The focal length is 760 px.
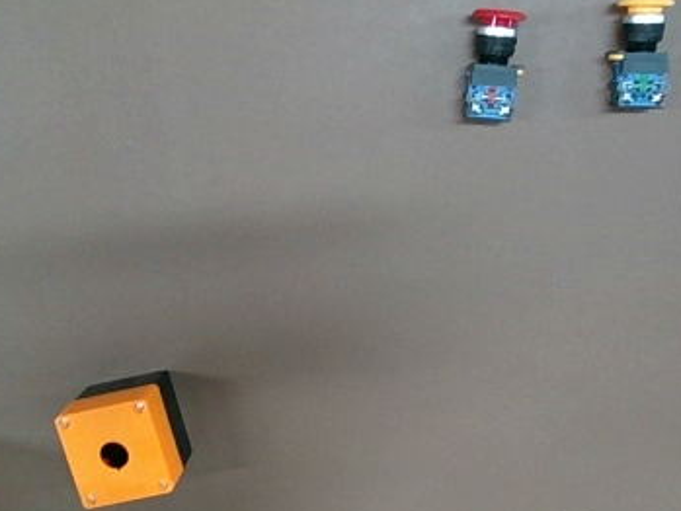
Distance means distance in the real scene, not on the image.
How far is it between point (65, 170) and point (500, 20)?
1.130 ft

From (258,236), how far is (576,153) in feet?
0.828

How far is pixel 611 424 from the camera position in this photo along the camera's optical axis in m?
0.609

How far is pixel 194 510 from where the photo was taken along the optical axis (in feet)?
2.115

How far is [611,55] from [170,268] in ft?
1.218

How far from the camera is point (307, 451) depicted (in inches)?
24.75

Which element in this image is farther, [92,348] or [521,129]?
[92,348]

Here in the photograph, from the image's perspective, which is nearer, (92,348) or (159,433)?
(159,433)

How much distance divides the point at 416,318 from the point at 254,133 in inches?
7.53

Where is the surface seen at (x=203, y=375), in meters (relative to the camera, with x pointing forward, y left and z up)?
(0.619, 0.110, -0.098)

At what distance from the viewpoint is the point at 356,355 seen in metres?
0.609

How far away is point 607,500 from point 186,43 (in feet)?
1.644

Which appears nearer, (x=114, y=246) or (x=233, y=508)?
(x=114, y=246)

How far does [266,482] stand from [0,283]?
0.268 metres

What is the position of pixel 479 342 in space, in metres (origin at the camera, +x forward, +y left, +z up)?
(0.601, -0.112, -0.070)

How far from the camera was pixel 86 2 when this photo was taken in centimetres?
56.4

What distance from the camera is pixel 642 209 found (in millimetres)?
571

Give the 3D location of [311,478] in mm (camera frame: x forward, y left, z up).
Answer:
(634, 24, -187)

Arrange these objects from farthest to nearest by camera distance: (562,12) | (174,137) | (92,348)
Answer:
1. (92,348)
2. (174,137)
3. (562,12)

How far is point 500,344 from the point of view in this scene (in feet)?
1.969

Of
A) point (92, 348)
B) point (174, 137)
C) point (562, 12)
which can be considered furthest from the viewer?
point (92, 348)

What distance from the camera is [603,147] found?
563mm

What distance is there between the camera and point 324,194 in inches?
22.97
